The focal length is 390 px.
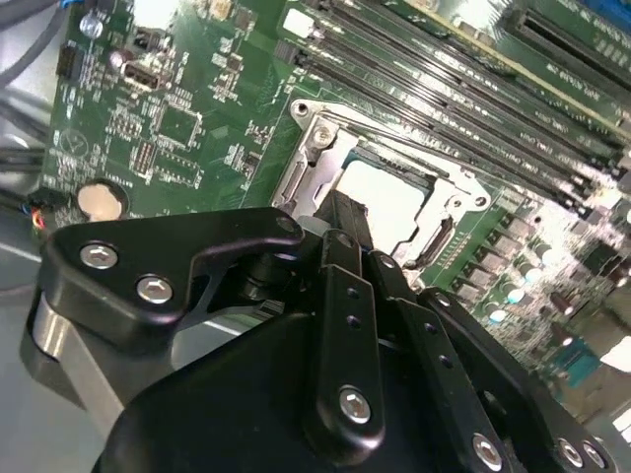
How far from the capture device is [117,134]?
6.86 inches

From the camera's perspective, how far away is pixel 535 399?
0.089 metres

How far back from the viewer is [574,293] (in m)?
0.213

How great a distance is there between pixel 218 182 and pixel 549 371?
22.7 cm

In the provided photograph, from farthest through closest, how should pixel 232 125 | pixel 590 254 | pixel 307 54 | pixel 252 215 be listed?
pixel 590 254
pixel 232 125
pixel 307 54
pixel 252 215

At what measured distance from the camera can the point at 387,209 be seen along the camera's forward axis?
18.2 cm

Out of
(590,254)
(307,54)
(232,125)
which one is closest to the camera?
(307,54)

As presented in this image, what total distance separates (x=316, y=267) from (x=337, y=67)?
0.300 ft

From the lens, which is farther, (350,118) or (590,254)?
(590,254)

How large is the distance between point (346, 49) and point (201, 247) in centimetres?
11.0

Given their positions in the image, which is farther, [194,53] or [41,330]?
[194,53]

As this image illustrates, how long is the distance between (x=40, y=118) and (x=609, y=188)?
0.264 meters

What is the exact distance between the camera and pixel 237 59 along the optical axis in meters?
0.159

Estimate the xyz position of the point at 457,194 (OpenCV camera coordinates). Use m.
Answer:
(0.067, -0.019, 0.182)

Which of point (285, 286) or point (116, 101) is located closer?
point (285, 286)

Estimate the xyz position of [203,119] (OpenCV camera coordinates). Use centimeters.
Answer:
(-4.9, -5.1, 17.1)

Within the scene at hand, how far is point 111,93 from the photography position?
0.166 m

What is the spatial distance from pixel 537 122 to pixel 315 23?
104mm

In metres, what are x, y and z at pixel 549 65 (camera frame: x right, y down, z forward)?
(0.098, -0.070, 0.161)

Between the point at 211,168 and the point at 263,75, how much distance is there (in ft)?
0.158

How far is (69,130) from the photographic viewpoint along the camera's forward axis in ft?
0.569

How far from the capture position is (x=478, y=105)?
16.7 cm

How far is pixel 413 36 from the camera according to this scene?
153 mm
